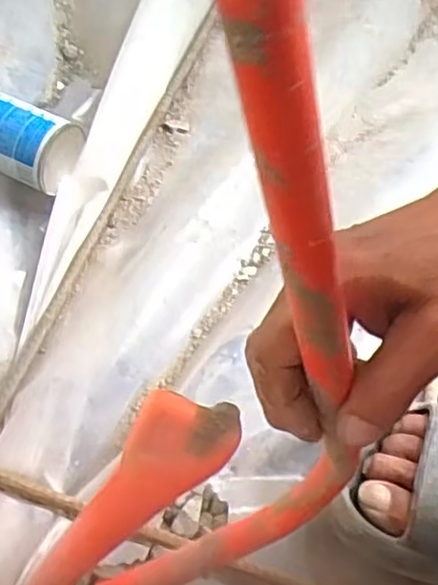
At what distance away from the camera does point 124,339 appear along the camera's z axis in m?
0.533

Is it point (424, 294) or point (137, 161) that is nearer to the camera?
point (424, 294)

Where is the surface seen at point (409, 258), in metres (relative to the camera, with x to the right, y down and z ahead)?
(0.079, -0.014, 0.276)

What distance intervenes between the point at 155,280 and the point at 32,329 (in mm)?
108

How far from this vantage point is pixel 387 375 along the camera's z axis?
27.8 centimetres

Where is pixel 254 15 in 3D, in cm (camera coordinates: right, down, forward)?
(0.8, -6.1, 14.1)

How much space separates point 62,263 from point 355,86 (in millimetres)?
388

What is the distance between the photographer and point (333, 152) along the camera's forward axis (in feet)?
2.207

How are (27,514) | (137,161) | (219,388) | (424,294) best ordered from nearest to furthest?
1. (424,294)
2. (27,514)
3. (219,388)
4. (137,161)

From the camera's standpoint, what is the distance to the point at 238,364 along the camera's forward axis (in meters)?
0.517

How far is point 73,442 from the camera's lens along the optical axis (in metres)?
0.483

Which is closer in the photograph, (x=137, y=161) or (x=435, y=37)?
(x=137, y=161)

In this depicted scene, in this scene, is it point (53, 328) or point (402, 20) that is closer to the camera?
point (53, 328)

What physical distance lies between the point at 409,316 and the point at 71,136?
0.399 metres

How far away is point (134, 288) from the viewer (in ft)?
1.814

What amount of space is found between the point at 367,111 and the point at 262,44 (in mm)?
599

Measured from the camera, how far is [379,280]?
0.273m

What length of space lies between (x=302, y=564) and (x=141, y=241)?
285 millimetres

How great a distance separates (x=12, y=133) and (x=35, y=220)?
80 millimetres

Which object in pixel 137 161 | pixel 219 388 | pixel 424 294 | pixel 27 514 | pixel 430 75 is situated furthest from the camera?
pixel 430 75

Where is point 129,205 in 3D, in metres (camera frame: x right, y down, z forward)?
(-0.084, -0.082, 0.611)

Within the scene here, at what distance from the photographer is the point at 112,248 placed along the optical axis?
0.583 metres

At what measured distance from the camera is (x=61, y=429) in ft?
1.595
